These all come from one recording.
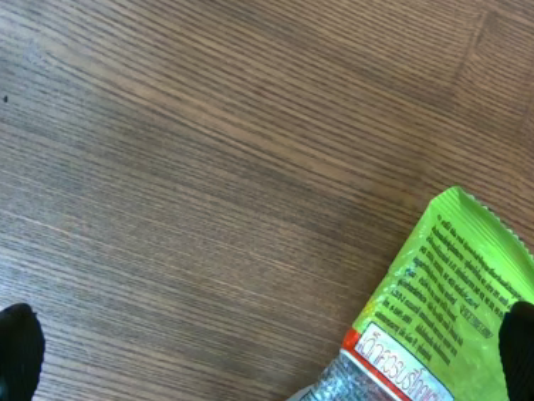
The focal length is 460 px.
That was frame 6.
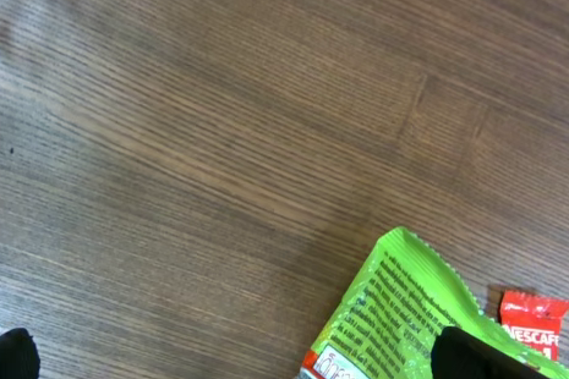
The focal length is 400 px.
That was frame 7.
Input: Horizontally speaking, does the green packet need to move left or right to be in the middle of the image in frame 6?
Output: left
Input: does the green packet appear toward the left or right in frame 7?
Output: right
